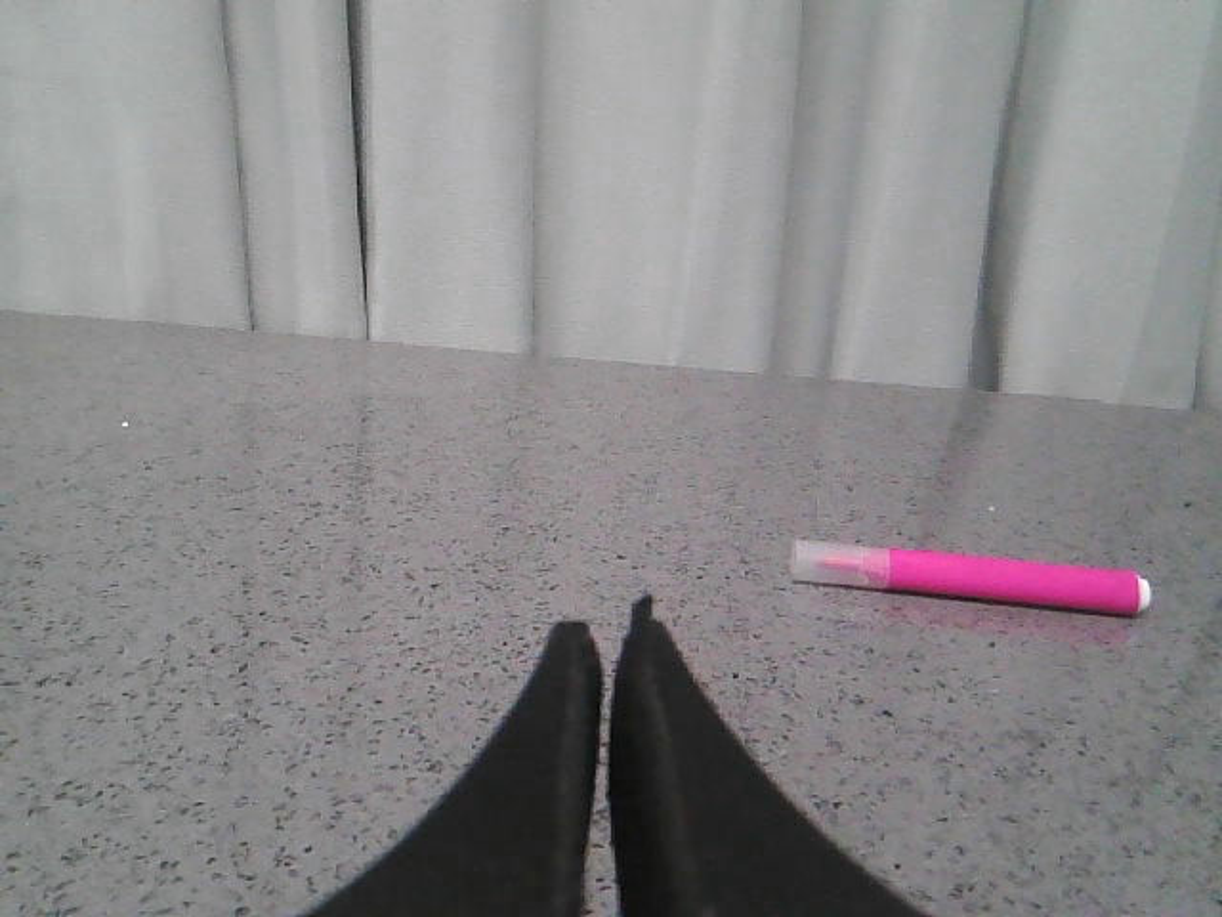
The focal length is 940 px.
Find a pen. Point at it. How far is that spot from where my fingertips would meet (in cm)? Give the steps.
Where the fingertips would meet: at (609, 688), depth ≈ 11.6 cm
Pen: at (821, 562), depth ≈ 35.4 cm
Ahead = object depth − fingertip depth = 35.4 − 11.6 = 23.8 cm
Right of the fingertips ≈ 7.9 cm
Down from the fingertips ≈ 2.0 cm
Straight-line distance = √(ahead² + right² + down²) = √(23.8² + 7.9² + 2.0²) = 25.2 cm
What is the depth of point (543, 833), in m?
0.070
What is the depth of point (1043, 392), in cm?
63.6
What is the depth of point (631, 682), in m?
0.096
